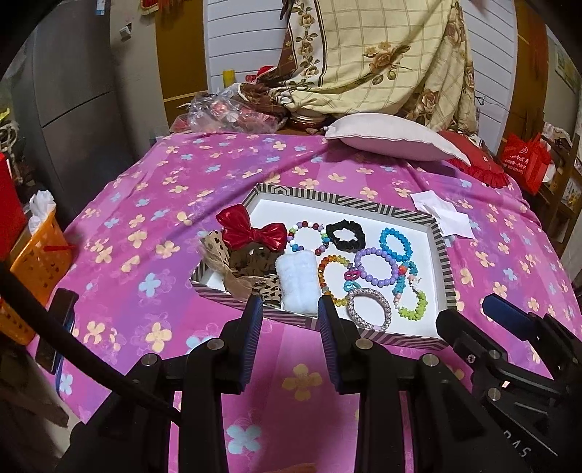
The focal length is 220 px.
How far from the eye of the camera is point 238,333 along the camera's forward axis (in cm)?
8.8

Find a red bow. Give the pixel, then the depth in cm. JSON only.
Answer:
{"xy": [251, 233], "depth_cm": 31.2}

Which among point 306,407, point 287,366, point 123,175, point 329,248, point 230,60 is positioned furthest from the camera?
point 230,60

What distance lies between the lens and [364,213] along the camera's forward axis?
1.230 feet

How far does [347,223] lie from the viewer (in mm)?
357

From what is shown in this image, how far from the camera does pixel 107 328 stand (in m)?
0.22

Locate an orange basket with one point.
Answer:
(40, 255)

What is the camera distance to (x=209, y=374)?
0.202 ft

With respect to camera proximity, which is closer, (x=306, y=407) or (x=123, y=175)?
(x=306, y=407)

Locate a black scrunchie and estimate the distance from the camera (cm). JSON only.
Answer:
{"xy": [346, 235], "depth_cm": 35.2}

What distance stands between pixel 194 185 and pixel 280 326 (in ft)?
1.26

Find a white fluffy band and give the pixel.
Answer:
(298, 284)

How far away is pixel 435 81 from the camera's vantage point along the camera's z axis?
0.63 meters

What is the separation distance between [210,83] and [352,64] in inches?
30.29

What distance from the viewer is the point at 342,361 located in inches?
2.88

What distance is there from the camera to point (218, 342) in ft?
0.26

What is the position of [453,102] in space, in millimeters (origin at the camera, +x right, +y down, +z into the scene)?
(740, -648, 666)

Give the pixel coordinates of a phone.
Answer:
(62, 305)

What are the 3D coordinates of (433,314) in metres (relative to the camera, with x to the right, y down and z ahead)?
(0.192, 0.095, 0.248)

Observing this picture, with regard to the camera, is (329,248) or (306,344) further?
(329,248)

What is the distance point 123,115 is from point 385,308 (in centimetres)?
187.6

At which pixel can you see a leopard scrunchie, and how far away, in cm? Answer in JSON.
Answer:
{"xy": [251, 262], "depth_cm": 28.9}

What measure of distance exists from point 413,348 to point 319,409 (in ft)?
0.44
